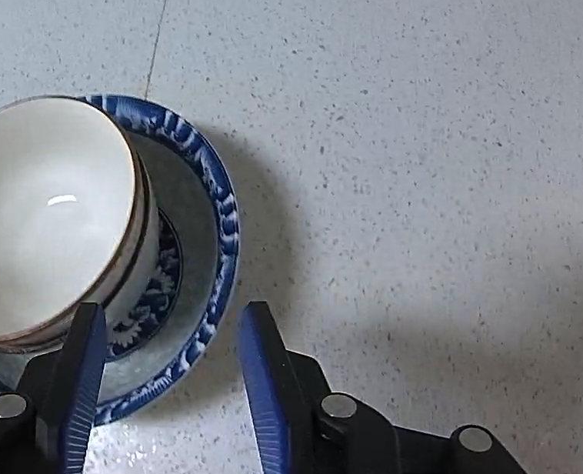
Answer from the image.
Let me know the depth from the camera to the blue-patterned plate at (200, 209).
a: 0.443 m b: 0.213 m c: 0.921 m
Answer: b: 0.213 m
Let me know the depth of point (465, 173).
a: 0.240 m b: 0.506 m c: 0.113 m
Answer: a: 0.240 m
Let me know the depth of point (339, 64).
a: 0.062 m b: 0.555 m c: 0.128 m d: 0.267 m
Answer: d: 0.267 m
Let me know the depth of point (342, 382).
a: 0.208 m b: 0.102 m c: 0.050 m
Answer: a: 0.208 m
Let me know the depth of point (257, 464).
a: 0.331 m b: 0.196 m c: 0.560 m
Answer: b: 0.196 m
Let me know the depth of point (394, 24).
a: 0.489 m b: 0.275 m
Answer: b: 0.275 m
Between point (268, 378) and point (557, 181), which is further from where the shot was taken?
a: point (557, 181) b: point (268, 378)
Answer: a: point (557, 181)
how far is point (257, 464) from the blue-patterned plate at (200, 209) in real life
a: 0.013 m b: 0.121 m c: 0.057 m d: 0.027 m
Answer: b: 0.121 m
